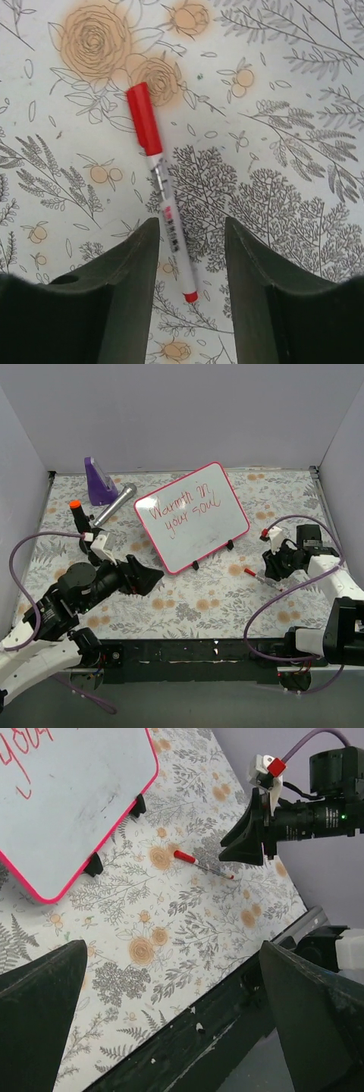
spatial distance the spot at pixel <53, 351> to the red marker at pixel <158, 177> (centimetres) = 14.3
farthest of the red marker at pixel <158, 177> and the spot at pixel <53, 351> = red marker at pixel <158, 177>
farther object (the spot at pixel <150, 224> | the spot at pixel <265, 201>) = spot at pixel <265, 201>
